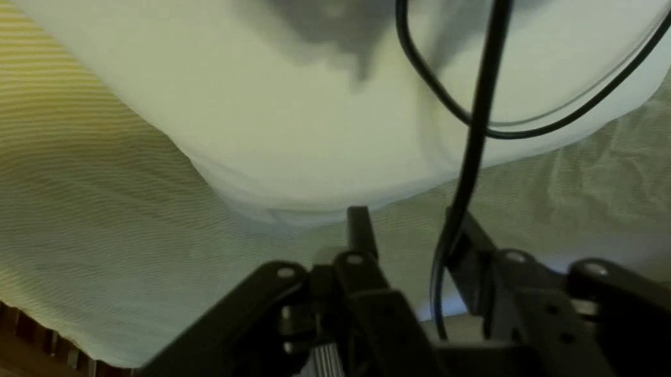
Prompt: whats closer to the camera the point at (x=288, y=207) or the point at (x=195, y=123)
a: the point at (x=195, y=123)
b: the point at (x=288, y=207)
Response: a

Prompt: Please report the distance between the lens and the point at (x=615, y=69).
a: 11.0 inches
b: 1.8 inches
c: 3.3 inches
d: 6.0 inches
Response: a

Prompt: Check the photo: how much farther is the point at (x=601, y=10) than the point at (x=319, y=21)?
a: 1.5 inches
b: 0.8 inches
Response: a

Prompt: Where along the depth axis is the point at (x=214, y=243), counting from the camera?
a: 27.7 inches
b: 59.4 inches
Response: a

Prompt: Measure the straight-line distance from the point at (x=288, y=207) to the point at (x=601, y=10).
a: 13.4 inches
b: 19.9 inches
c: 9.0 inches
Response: c

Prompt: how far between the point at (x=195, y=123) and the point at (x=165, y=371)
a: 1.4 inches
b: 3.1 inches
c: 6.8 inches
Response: c

